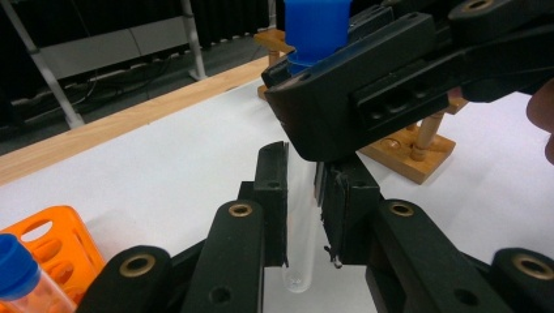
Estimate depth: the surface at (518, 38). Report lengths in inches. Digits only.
2.7
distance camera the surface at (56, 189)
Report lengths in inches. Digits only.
10.8
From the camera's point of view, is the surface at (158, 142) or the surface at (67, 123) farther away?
surface at (67, 123)
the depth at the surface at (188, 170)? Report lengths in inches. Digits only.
11.4
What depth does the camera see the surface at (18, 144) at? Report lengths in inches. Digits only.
54.7
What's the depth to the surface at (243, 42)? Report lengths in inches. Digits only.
92.6
